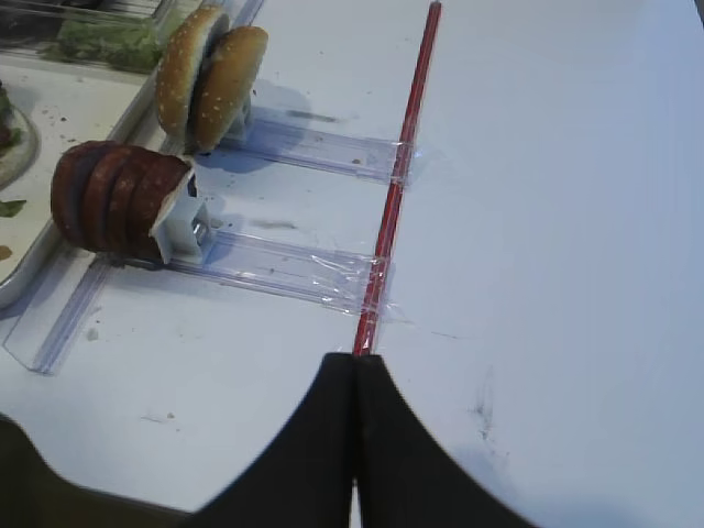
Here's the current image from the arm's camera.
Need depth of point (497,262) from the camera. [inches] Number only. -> 13.5
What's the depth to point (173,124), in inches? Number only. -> 13.1
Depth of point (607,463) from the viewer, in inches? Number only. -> 10.9
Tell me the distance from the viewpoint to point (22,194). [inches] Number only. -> 13.3
